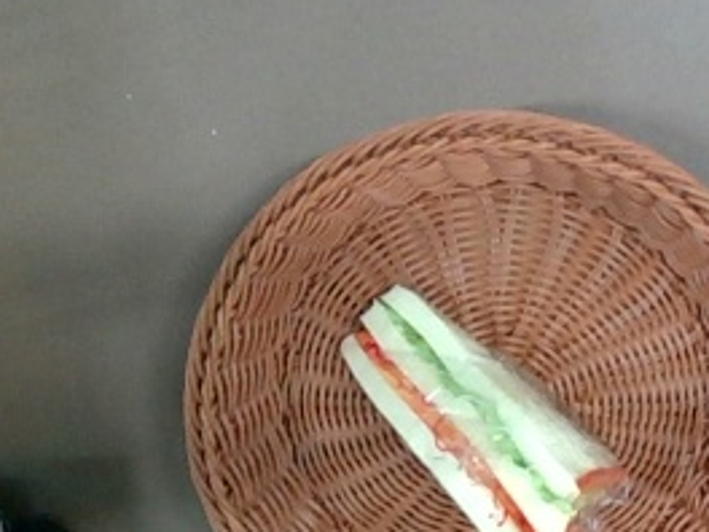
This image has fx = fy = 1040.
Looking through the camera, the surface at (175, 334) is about 0.560 metres away.
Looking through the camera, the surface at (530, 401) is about 0.457 metres away.
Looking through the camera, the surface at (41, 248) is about 0.562 metres away.
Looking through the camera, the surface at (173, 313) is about 0.558 metres away.
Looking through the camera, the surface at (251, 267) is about 0.490 metres away.
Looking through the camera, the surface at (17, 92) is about 0.548 metres away.
